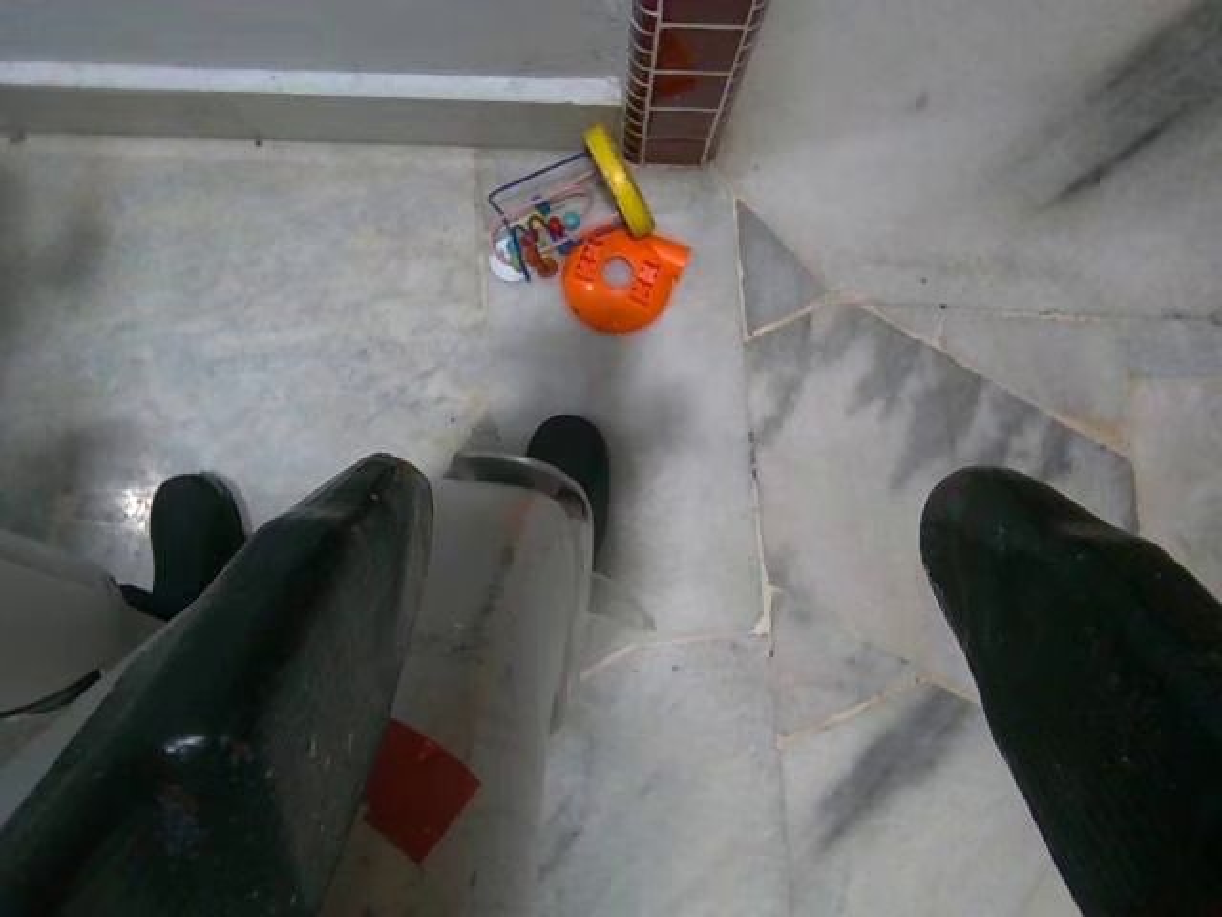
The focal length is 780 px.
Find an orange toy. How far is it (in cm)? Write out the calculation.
Position in the image: (613, 306)
Opposite edges: (571, 253), (667, 301)
Size in the image = sqrt((667 - 571)^2 + (301 - 253)^2) = 107 px
Actual size ≈ 8.5 cm
Distance from the camera = focal length * actual size / size in the image = 780 * 8.5 / 107 = 62.0 cm
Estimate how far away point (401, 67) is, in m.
0.532
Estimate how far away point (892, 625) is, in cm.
64.4
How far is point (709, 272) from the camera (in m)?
0.639
